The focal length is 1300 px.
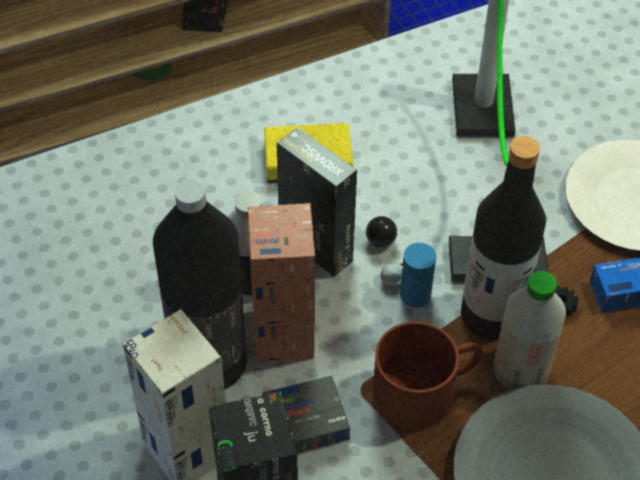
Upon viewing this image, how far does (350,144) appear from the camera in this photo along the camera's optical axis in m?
1.686

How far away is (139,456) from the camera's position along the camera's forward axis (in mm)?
1444

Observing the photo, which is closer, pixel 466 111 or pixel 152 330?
pixel 152 330

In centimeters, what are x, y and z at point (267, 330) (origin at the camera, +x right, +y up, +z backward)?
(-5.9, -10.2, -146.8)

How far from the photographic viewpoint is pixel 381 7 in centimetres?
278.6

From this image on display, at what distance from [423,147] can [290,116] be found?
0.607 ft

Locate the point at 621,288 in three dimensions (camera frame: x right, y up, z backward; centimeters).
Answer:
(35.7, -5.7, -154.3)

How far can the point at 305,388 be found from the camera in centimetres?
146.7

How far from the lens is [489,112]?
5.711ft

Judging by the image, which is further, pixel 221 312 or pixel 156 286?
pixel 156 286

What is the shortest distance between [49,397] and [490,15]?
0.707m

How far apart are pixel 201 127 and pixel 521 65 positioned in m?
0.456

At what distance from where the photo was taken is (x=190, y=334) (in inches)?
50.93

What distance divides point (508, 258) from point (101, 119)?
1489 millimetres

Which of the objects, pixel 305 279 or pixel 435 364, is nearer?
pixel 305 279

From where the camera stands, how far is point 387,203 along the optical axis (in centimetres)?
166.6

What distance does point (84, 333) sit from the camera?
60.73 inches

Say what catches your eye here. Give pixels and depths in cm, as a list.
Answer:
- bulb (391,273): 157.0 cm
- bottle (203,274): 131.1 cm
